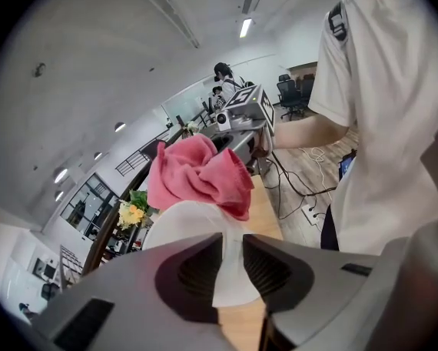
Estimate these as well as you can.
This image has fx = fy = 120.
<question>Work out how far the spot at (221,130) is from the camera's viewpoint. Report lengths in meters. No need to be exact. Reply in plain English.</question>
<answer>I'd estimate 0.19 meters.</answer>
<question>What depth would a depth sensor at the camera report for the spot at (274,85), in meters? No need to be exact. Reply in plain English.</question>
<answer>3.49 meters or so.</answer>
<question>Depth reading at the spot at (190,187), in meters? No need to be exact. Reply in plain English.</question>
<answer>0.11 meters or so.</answer>
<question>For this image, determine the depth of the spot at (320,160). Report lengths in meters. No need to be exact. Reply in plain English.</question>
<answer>It's roughly 1.32 meters from the lens.</answer>
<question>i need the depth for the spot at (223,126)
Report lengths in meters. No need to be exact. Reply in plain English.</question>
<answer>Its depth is about 0.19 meters.</answer>
